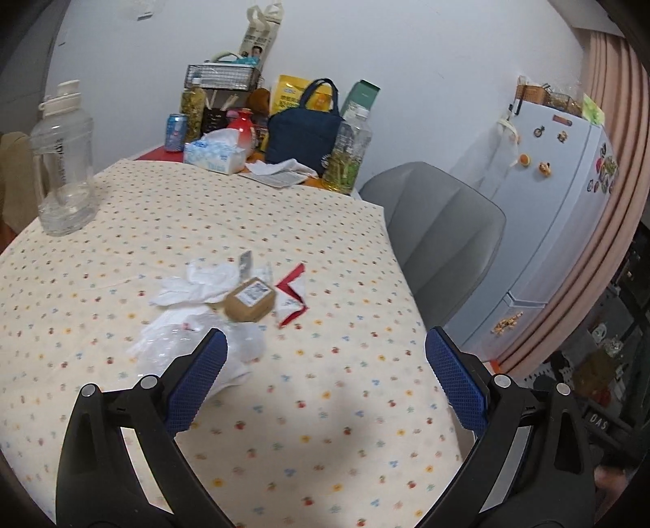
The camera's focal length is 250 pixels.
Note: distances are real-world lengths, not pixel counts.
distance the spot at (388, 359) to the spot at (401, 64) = 106.7 cm
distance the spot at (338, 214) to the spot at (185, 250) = 31.4 cm
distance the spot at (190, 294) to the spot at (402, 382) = 22.9 cm
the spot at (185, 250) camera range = 29.2 cm
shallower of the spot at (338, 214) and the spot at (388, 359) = the spot at (388, 359)
